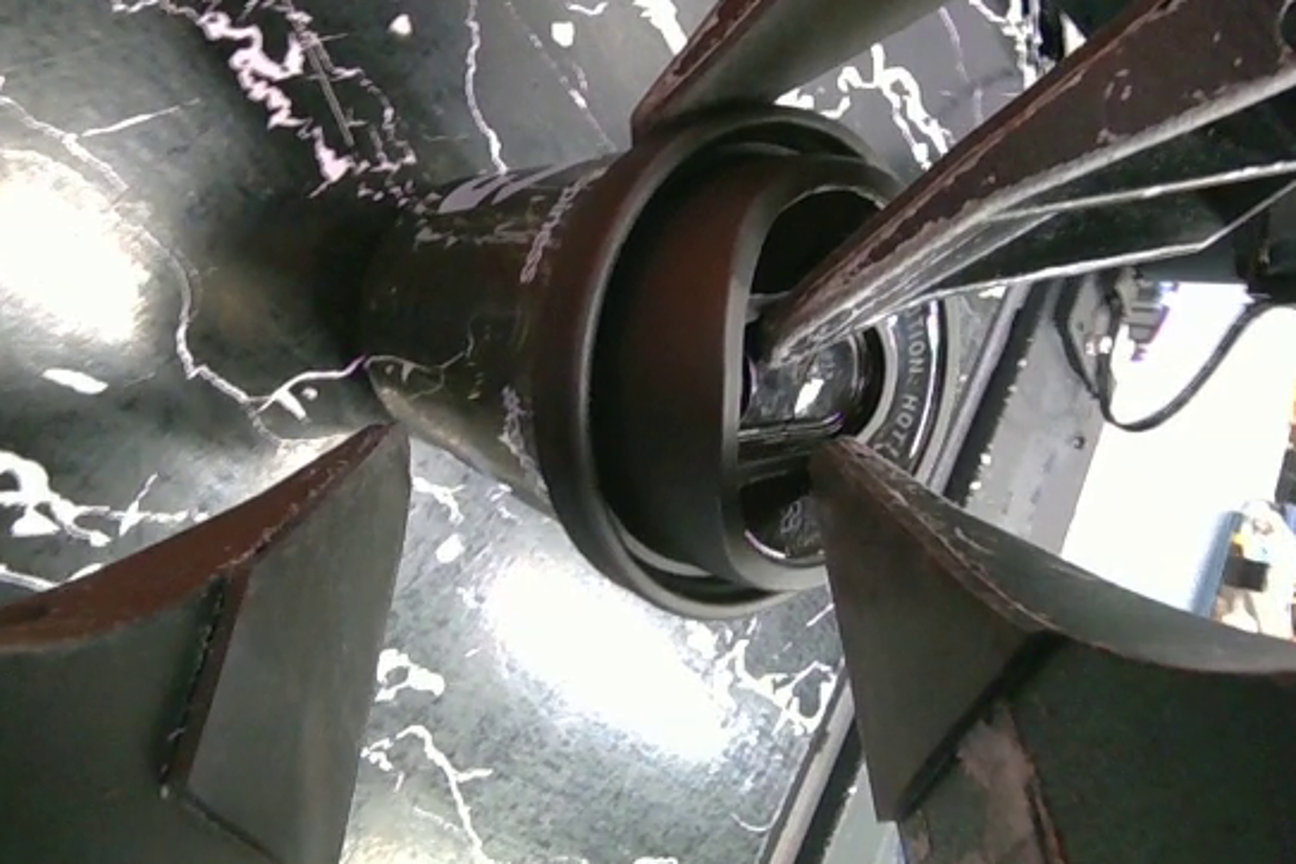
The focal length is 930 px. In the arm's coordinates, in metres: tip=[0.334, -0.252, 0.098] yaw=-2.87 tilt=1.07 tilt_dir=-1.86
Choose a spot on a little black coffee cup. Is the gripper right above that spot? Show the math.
Little black coffee cup: pixel (447, 289)
Spot straight below the gripper: (616, 453)
Error right in the image: about -0.008 m
Error up in the image: about 0.026 m
Image right, in the arm's axes = (cos(yaw), sin(yaw)) = (cos(-2.87), sin(-2.87)) = (-0.963, -0.268)
Image up, in the arm's axes = (-sin(yaw), cos(yaw)) = (0.268, -0.963)
Move = error right * image right + error up * image up = -0.008 * (-0.963, -0.268) + 0.026 * (0.268, -0.963) = (0.015, -0.023) m
Target = tip + move = (0.334, -0.252) + (0.015, -0.023) = (0.349, -0.275) m
Length of the move = sqrt(0.015^2 + (-0.023)^2) = 0.027 m
Lined up (within 0.02 m)? 0.027 >= 0.02, so no
